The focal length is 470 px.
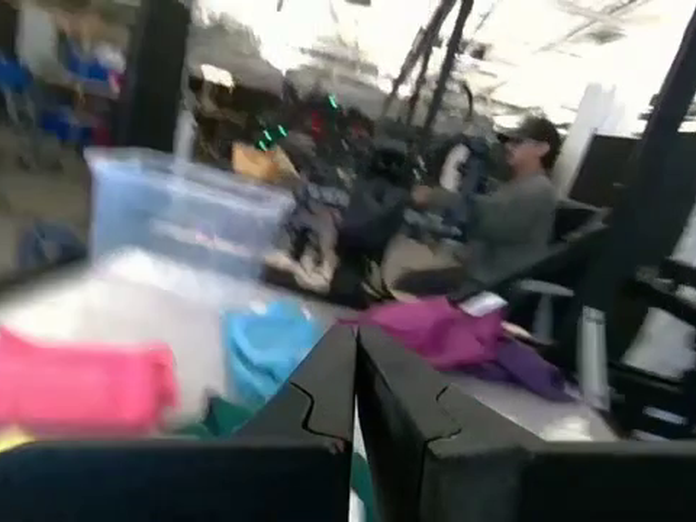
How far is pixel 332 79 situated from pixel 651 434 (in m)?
3.79

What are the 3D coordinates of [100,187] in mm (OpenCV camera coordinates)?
(-313, -93, 572)

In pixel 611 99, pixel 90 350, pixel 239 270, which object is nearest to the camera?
pixel 90 350

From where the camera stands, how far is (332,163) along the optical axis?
23.73 inches

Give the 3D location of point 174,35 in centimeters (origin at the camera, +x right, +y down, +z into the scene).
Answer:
(-124.6, -161.9, 328.7)

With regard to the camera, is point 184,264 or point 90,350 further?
point 184,264

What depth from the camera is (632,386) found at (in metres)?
0.77

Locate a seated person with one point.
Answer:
(508, 203)

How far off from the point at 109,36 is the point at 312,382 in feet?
16.11

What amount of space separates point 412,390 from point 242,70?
4533 millimetres

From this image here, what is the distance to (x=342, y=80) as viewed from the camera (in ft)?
13.19

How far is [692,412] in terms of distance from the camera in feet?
2.52

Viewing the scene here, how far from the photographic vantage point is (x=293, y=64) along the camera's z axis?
4.06m

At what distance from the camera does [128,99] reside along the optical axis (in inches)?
126.30

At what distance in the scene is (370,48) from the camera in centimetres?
391.6

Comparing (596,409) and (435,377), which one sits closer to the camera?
(435,377)

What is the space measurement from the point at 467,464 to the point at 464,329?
576 millimetres

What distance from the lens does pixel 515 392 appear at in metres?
0.63
